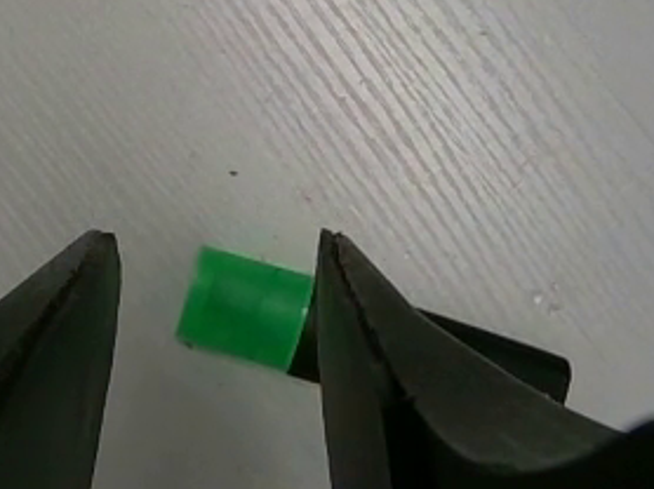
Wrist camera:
narrower than 2 centimeters, the green cap? True or false?

false

